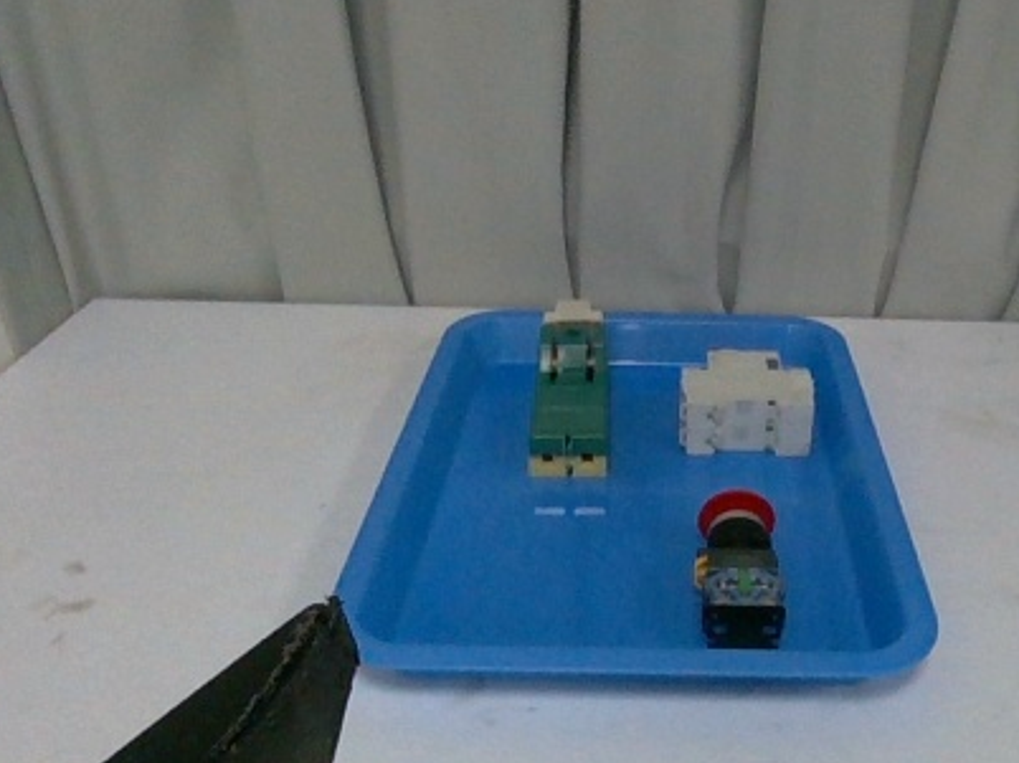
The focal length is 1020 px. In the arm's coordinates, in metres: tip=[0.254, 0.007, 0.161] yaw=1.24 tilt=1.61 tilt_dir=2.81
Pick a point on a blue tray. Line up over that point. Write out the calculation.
Blue tray: pixel (455, 566)
Spot straight below the gripper: below the image
Error right in the image ≈ -0.104 m
Error up in the image ≈ 0.334 m
Image right, in the arm's axes = (cos(yaw), sin(yaw)) = (cos(1.24), sin(1.24)) = (0.325, 0.946)
Image up, in the arm's axes = (-sin(yaw), cos(yaw)) = (-0.946, 0.325)
Move = error right * image right + error up * image up = -0.104 * (0.325, 0.946) + 0.334 * (-0.946, 0.325) = (-0.350, 0.010) m
Target = tip + move = (0.254, 0.007) + (-0.350, 0.010) = (-0.096, 0.017) m
Length of the move = sqrt((-0.350)^2 + 0.010^2) = 0.350 m
Lined up to begin with (within 0.02 m)? 0.350 >= 0.02, so no
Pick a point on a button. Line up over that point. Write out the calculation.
Button: pixel (738, 566)
Spot straight below the gripper: below the image
Error right in the image ≈ 0.034 m
Error up in the image ≈ 0.294 m
Image right, in the arm's axes = (cos(yaw), sin(yaw)) = (cos(1.24), sin(1.24)) = (0.325, 0.946)
Image up, in the arm's axes = (-sin(yaw), cos(yaw)) = (-0.946, 0.325)
Move = error right * image right + error up * image up = 0.034 * (0.325, 0.946) + 0.294 * (-0.946, 0.325) = (-0.267, 0.128) m
Target = tip + move = (0.254, 0.007) + (-0.267, 0.128) = (-0.013, 0.135) m
Length of the move = sqrt((-0.267)^2 + 0.128^2) = 0.296 m
Lined up to begin with (within 0.02 m)? 0.296 >= 0.02, so no
